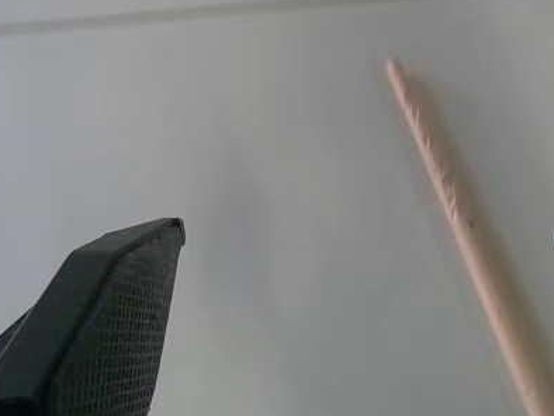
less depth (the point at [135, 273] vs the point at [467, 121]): The point at [135, 273]
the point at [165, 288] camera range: 9.5 centimetres
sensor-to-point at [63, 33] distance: 18.0 centimetres
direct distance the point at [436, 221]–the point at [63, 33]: 13.0 centimetres
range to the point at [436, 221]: 15.5 centimetres
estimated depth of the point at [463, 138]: 16.1 centimetres
